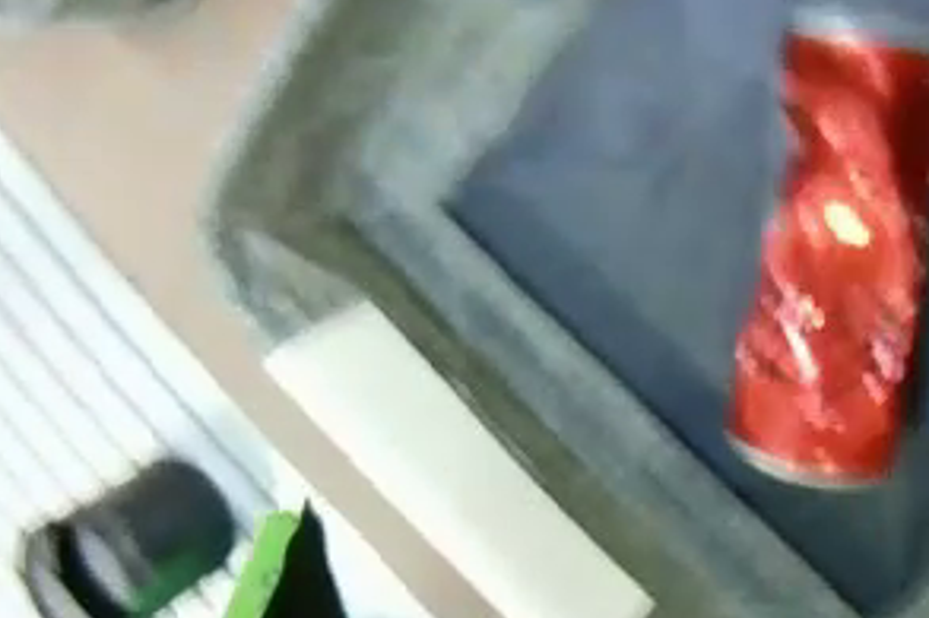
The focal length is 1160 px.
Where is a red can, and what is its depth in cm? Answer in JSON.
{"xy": [851, 258], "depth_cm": 31.2}
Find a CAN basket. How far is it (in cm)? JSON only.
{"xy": [388, 74], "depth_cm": 35.3}
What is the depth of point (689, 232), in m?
0.365
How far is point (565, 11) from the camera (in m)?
0.354
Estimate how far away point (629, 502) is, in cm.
37.7
